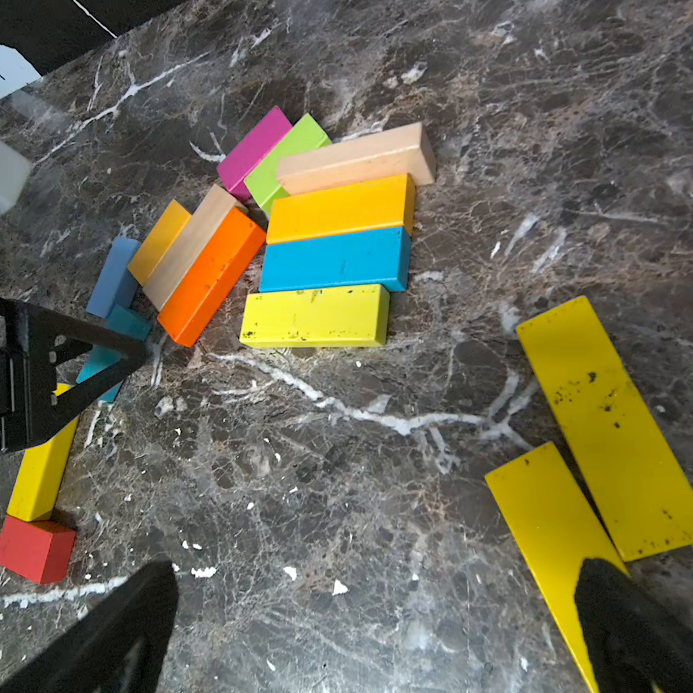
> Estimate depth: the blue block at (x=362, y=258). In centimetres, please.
21.7
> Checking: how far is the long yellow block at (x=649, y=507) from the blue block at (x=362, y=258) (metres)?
0.160
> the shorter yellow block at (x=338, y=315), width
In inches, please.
1.2
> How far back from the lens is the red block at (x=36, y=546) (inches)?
10.5
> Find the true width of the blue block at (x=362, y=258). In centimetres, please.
2.9
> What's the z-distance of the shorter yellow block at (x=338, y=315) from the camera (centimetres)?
21.5
